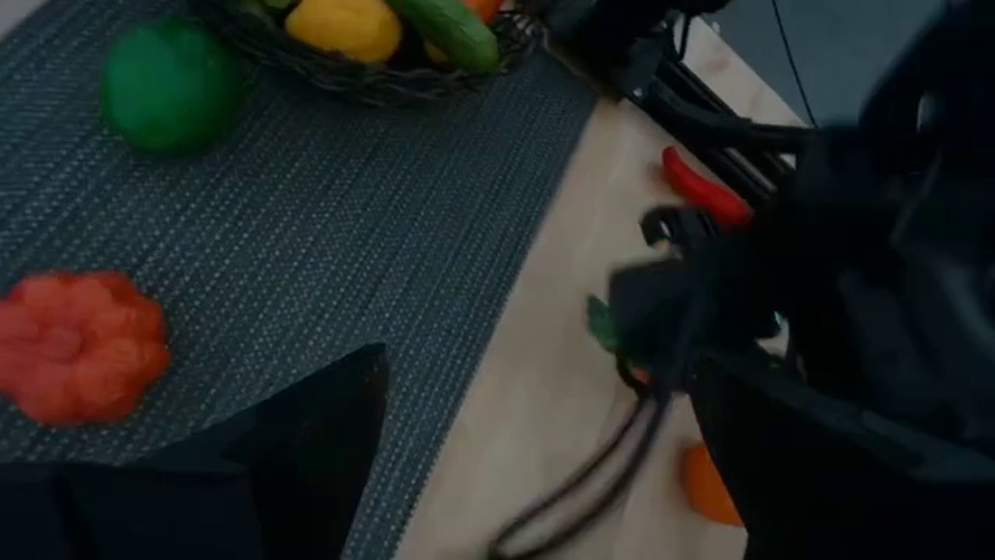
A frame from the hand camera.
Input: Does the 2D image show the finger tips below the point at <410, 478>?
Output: no
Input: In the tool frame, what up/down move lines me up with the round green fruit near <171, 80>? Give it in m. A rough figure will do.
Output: 0.07 up
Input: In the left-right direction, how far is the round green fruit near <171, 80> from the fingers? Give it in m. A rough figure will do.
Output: 0.19 to the left
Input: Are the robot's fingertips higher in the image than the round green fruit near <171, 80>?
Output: no
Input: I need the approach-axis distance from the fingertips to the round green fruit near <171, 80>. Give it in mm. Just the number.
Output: 203
